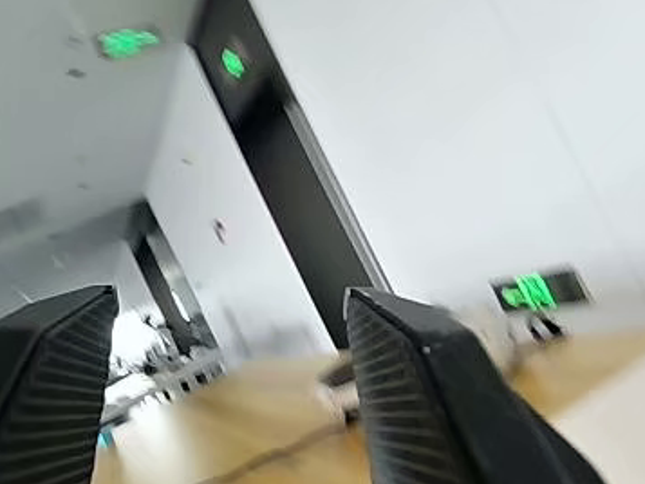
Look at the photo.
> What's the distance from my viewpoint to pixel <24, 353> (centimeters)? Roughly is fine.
6
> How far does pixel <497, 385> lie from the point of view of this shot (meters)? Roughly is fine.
0.07
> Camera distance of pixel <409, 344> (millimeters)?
71
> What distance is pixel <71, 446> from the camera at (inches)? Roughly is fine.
3
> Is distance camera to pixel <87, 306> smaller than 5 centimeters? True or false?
false
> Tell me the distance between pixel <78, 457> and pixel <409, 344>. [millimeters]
50
